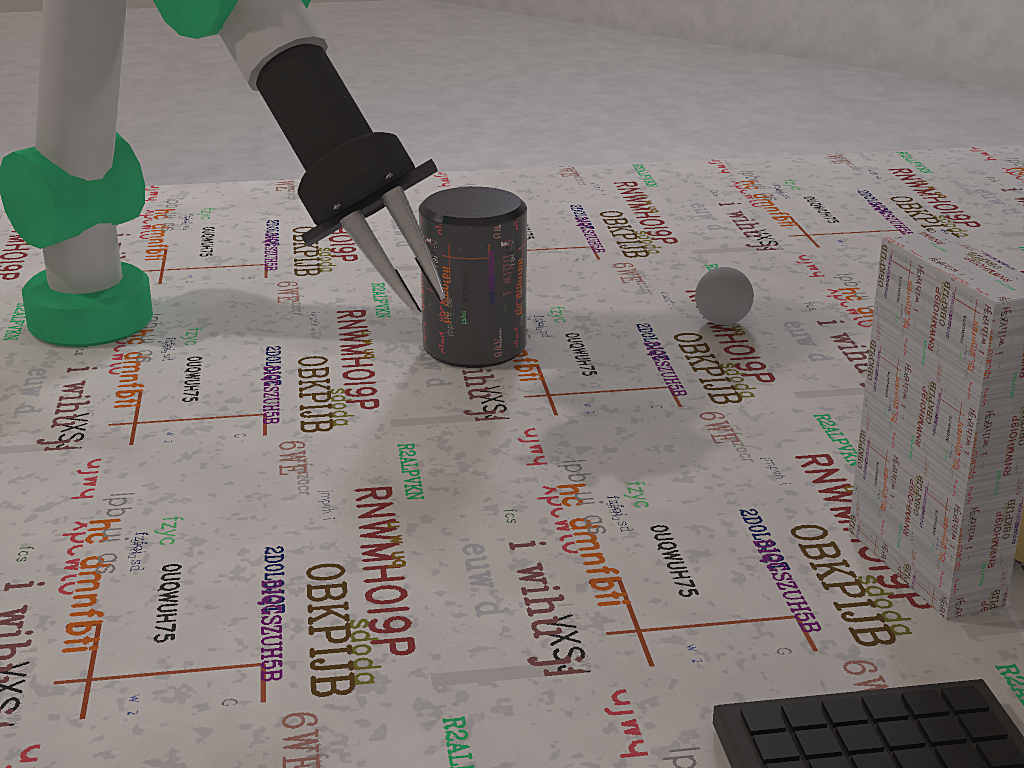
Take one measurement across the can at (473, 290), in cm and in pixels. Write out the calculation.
Real size ≈ 12.6 cm
Opposite edges: (473, 186), (473, 367)
Apparent size = 367 - 186 = 181 px
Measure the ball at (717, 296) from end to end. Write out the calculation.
Real size ≈ 4.2 cm
Opposite edges: (695, 296), (753, 296)
Apparent size = 753 - 695 = 58 px
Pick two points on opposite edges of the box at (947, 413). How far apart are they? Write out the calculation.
Real size ≈ 18.6 cm
Opposite edges: (926, 601), (967, 243)
Apparent size = √((967 - 926)² + (601 - 243)²) = 360 px
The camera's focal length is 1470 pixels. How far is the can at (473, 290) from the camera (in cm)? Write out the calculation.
Depth = focal length · real size / apparent size = 1470 · 12.6 / 181 = 102.3 cm
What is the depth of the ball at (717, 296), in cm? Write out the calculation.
Depth = focal length · real size / apparent size = 1470 · 4.2 / 58 = 106.4 cm
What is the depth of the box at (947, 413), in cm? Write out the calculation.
Depth = focal length · real size / apparent size = 1470 · 18.6 / 360 = 76.0 cm
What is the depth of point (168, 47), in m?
4.591
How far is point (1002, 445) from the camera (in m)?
0.715
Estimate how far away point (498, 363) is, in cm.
102.6
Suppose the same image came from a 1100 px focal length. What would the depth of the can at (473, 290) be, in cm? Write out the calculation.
Depth = focal length · real size / apparent size = 1100 · 12.6 / 181 = 76.6 cm
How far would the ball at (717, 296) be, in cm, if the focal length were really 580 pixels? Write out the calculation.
Depth = focal length · real size / apparent size = 580 · 4.2 / 58 = 42.0 cm
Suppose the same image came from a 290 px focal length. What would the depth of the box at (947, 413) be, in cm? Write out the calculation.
Depth = focal length · real size / apparent size = 290 · 18.6 / 360 = 15.0 cm
